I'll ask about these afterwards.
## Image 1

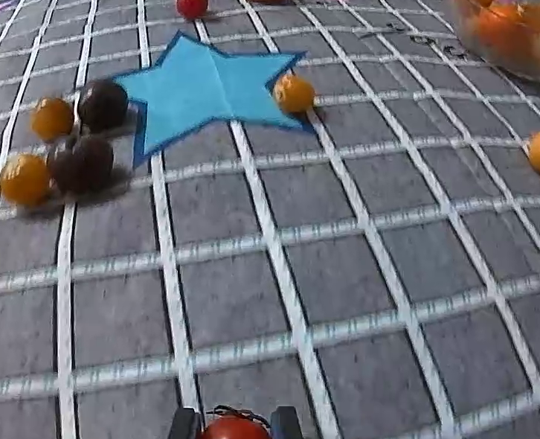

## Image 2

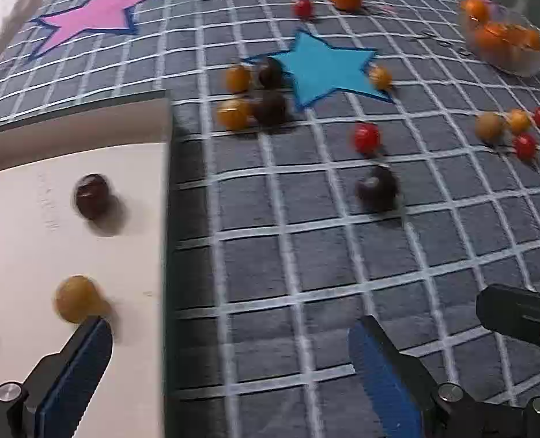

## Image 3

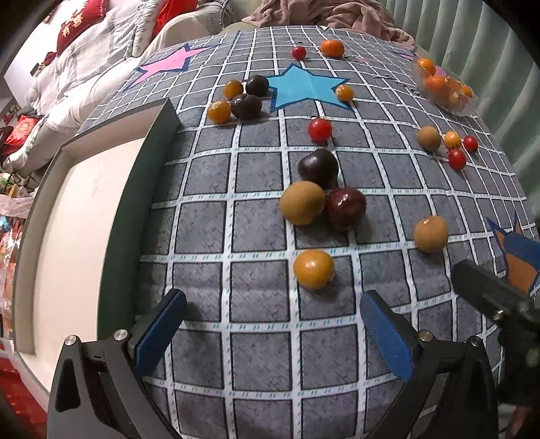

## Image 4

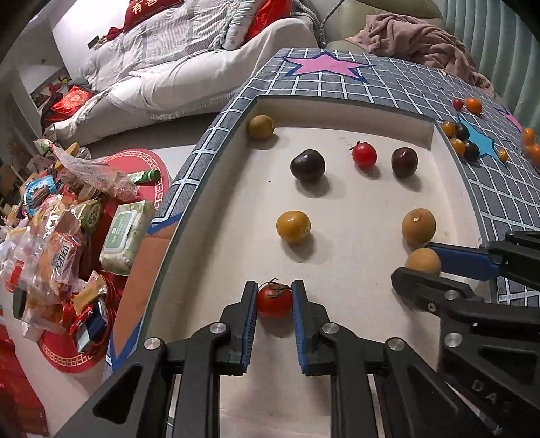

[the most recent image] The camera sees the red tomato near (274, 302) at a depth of 10.8 cm.
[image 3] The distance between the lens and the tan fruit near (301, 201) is 11.4 cm.
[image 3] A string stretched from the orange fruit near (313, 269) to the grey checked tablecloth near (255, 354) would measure 5.8 cm.
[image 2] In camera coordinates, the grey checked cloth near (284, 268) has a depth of 19.6 cm.
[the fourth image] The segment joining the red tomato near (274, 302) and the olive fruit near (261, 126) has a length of 16.5 cm.
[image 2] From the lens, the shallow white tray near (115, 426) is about 14.4 cm away.
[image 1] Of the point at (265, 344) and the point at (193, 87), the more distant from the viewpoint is the point at (193, 87).
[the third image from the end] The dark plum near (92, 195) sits 19.4 cm from the camera.
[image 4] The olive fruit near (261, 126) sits 20.1 cm from the camera.
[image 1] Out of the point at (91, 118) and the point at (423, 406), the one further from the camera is the point at (91, 118).
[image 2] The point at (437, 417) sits 6.9 cm from the camera.
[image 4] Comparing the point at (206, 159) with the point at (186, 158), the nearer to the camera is the point at (206, 159).
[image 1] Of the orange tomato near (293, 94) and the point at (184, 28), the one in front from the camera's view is the orange tomato near (293, 94).
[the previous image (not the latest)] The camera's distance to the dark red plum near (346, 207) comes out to 11.3 cm.
